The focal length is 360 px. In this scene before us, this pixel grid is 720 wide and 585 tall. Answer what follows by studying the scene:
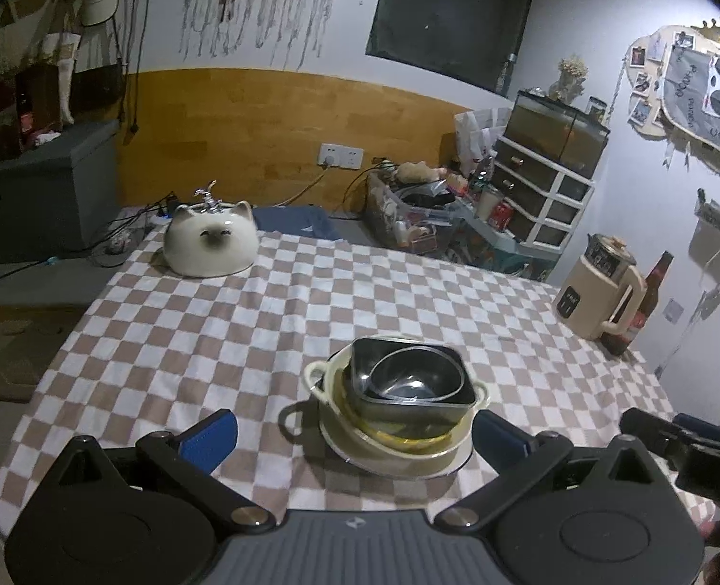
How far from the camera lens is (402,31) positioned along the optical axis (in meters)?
1.097

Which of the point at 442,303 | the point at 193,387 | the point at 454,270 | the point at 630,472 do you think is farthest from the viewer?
the point at 454,270

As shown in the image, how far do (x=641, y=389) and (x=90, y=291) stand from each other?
1409 mm

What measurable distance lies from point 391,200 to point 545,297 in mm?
619

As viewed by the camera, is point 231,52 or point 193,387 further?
point 231,52

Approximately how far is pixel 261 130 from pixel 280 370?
103.6cm

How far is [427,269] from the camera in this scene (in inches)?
30.19

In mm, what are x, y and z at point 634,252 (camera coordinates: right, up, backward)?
(822, 148, -839)

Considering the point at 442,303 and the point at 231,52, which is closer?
the point at 442,303

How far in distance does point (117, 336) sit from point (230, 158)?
3.157 feet

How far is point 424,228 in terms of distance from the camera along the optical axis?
118.7 cm

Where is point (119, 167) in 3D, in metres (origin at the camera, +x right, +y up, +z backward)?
(-0.896, 0.502, -1.072)

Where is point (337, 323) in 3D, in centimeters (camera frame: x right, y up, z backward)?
(-3.5, -4.8, -56.1)

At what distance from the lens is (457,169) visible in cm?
142.8

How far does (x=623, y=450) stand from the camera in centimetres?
7.2

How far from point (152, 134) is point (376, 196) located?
2.860ft

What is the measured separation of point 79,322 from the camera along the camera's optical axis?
1.419 ft

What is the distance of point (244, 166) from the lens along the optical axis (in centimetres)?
124.0

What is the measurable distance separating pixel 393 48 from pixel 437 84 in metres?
0.228

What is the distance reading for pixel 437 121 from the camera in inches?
51.64

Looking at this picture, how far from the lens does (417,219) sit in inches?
45.68

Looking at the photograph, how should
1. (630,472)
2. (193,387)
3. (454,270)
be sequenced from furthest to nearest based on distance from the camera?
(454,270)
(193,387)
(630,472)

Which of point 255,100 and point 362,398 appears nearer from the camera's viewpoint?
point 362,398
